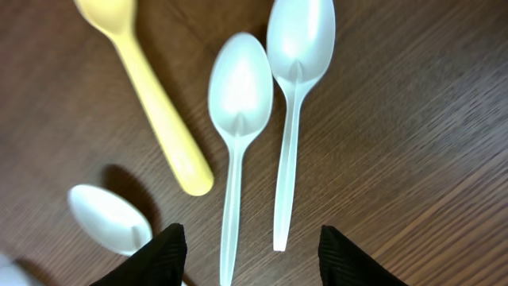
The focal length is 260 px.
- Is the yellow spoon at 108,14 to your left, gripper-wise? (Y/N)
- Y.
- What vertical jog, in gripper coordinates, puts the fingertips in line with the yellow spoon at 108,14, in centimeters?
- It's 7.7 cm up in the gripper's frame.
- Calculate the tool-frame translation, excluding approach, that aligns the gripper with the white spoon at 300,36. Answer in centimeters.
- Shift 2.7 cm to the right and 6.5 cm up.
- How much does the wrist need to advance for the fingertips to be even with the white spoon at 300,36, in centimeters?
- Close to 8.3 cm.
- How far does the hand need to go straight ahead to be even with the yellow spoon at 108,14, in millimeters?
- Around 89 mm to go.
